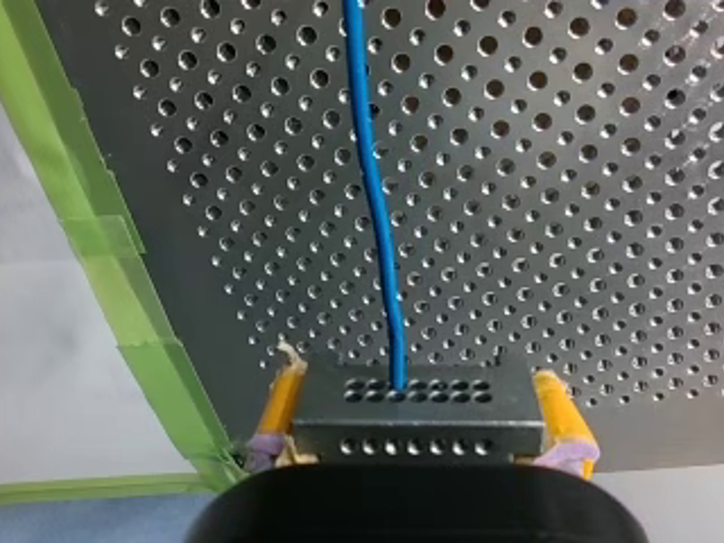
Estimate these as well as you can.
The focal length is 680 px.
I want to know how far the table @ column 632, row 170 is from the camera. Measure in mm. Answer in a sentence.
The table @ column 632, row 170 appears at a camera distance of 315 millimetres.
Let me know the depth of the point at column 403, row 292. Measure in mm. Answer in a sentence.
The point at column 403, row 292 lies at roughly 384 millimetres from the camera.
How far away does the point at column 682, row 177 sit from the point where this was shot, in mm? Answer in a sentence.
From the viewpoint of this photo, the point at column 682, row 177 is 315 millimetres away.
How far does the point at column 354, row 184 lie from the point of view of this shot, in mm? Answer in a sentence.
The depth of the point at column 354, row 184 is 346 millimetres.
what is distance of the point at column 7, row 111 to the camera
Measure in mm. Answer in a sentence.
From the lens, the point at column 7, row 111 is about 356 millimetres away.
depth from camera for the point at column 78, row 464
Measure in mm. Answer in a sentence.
In this image, the depth of the point at column 78, row 464 is roughly 515 millimetres.
